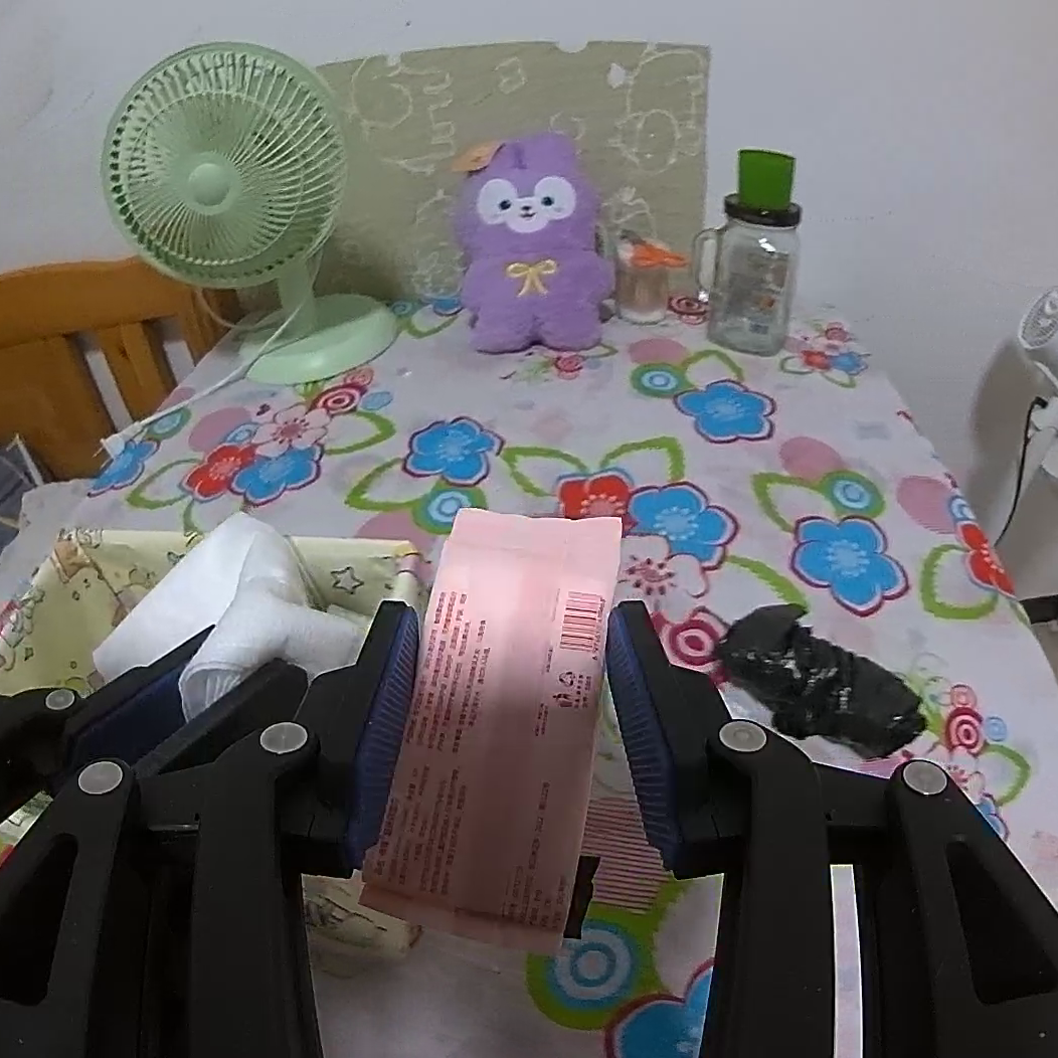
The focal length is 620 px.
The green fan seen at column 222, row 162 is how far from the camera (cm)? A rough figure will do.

It's roughly 39 centimeters from the lens.

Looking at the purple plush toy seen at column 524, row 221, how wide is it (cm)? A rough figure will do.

Just about 12 centimeters.

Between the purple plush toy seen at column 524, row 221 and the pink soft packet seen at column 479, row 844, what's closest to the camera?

I'd say the pink soft packet.

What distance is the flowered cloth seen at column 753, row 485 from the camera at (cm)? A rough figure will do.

Somewhere near 41 centimeters.

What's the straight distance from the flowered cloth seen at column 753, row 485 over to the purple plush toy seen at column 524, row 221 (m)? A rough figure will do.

Best guess: 0.31 meters.

